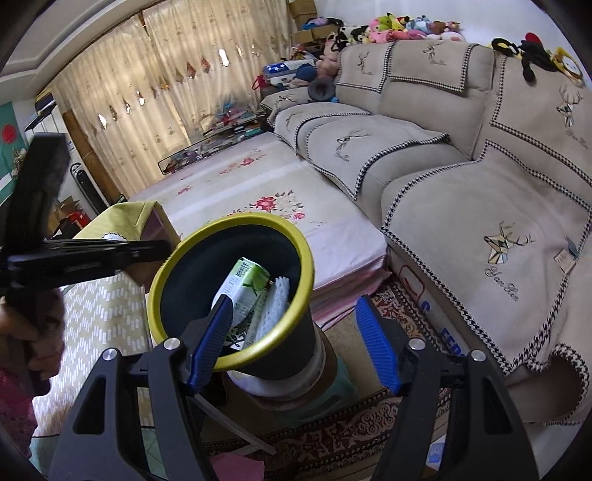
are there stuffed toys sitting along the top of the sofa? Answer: yes, there's a row of stuffed toys along the top of the sofa back.
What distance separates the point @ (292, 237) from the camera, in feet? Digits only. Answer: 0.9
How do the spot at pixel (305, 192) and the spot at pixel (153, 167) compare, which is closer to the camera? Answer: spot at pixel (305, 192)
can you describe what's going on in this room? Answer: it's a lived-in room with a beige sofa covered in deer-patterned covers and a row of stuffed toys along its back. a low surface with a floral cover sits beside it, in front of closed cream curtains. in the foreground, a gripper with blue pads is near a black bucket with a yellow-green rim that has some packaging in it.
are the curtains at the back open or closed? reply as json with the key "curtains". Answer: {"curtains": "closed"}
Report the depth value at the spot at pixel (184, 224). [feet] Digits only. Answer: 4.2
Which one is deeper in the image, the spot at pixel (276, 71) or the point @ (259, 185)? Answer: spot at pixel (276, 71)
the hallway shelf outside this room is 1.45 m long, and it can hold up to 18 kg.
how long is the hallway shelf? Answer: the hallway shelf is 1.45 m long.
